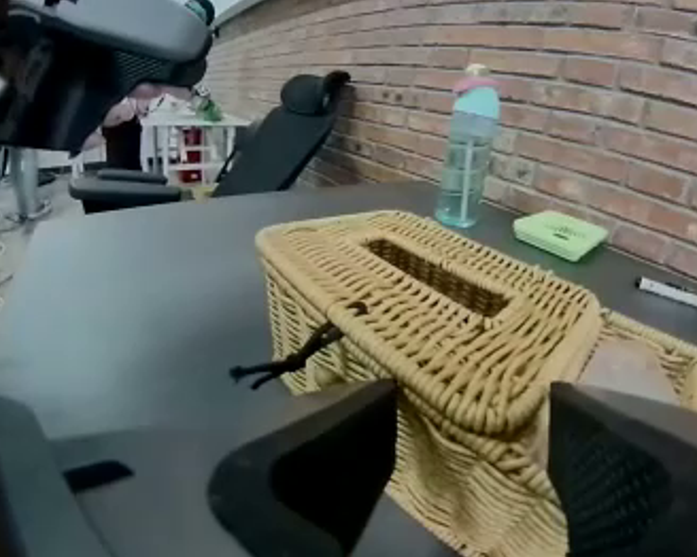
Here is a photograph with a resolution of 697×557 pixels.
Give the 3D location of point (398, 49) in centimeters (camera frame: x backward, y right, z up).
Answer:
(-79.8, 10.1, 66.0)

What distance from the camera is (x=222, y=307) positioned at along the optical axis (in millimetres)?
314

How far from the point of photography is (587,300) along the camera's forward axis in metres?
0.149

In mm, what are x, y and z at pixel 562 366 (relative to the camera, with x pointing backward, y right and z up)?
(-114, 86, -41)

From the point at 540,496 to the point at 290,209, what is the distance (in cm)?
52.1

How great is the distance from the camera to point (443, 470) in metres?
0.116

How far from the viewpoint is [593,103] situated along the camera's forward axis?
16.28 inches

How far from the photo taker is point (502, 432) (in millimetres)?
93

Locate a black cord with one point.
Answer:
(296, 360)

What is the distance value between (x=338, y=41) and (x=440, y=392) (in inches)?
50.46

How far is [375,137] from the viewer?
38.11 inches

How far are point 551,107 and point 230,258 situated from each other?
2.039ft

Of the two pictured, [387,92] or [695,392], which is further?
[387,92]

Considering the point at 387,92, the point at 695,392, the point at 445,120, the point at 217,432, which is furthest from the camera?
the point at 387,92

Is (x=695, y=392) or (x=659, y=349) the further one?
(x=659, y=349)

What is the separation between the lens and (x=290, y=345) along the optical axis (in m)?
0.207

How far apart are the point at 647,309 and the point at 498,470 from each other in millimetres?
377

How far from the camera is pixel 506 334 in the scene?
12.9 cm
